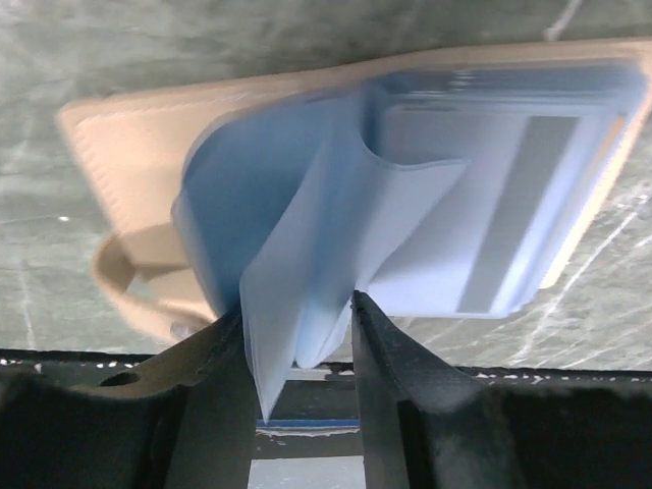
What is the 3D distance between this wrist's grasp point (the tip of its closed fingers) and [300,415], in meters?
0.141

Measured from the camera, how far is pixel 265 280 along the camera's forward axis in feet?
0.417

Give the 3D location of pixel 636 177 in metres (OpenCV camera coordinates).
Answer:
(0.112, -0.024, 0.157)

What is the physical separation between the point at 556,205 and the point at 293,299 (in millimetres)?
85

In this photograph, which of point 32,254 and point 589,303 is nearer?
point 32,254

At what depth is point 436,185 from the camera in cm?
12.6

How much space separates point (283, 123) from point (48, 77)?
5.8 centimetres

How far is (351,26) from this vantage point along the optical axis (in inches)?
4.22

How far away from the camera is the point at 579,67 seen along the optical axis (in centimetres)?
11.9

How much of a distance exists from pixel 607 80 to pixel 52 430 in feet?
0.459

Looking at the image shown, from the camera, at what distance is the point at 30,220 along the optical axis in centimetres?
13.7

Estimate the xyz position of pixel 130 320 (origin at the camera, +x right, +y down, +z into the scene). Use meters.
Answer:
(-0.074, 0.029, 0.166)

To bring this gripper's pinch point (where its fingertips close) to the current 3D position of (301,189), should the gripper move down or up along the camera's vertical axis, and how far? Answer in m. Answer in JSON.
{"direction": "up", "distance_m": 0.033}

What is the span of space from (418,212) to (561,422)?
10.4 centimetres

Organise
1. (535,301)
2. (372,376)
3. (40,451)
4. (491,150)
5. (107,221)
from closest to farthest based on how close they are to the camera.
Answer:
(40,451), (372,376), (491,150), (107,221), (535,301)

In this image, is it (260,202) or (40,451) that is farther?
(260,202)

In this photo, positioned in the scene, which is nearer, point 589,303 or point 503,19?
point 503,19

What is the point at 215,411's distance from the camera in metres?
0.082

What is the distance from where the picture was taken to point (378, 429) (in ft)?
0.268

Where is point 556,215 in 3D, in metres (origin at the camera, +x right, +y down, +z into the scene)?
(0.070, -0.009, 0.133)

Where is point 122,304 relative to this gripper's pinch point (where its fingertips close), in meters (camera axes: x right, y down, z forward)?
(-0.065, 0.002, 0.002)

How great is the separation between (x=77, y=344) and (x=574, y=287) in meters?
0.225

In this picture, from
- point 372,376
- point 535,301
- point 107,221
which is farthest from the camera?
point 535,301

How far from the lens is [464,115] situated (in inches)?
4.38

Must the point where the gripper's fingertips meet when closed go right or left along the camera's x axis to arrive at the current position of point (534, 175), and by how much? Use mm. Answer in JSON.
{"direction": "right", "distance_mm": 64}

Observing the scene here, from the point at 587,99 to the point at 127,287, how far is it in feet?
0.480

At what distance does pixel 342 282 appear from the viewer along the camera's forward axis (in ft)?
0.490
